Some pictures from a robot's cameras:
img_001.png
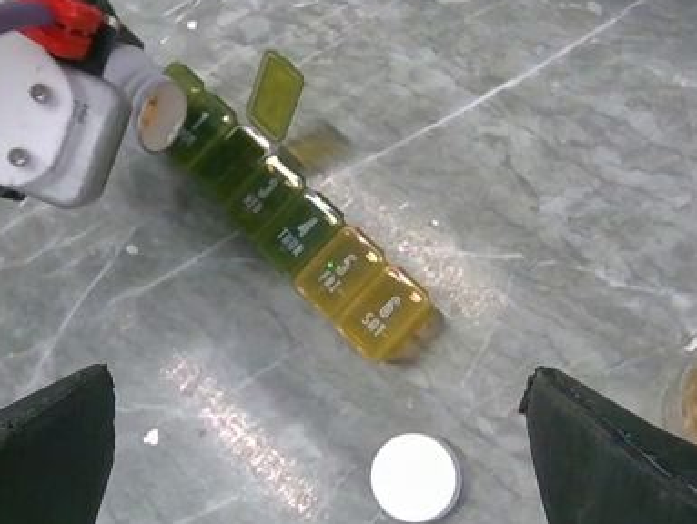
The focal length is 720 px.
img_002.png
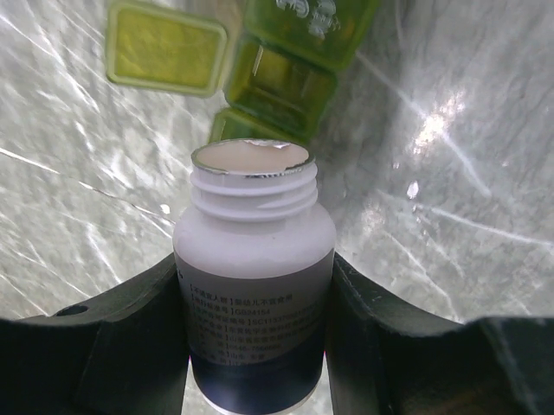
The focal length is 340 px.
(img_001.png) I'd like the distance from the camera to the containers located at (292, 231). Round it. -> 35 cm
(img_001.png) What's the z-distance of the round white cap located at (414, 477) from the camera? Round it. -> 31 cm
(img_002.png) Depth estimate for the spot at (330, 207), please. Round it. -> 18 cm
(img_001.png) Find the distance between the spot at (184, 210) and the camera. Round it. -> 40 cm
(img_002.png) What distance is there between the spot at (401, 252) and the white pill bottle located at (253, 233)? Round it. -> 12 cm
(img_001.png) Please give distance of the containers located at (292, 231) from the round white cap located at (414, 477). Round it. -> 13 cm
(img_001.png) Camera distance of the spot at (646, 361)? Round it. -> 31 cm
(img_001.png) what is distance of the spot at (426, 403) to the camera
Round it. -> 33 cm
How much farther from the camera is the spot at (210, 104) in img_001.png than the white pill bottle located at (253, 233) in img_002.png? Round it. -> 30 cm
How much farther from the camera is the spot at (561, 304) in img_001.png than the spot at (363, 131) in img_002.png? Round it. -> 18 cm
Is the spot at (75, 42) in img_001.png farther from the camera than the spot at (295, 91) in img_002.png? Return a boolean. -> true
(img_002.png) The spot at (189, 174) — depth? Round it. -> 19 cm
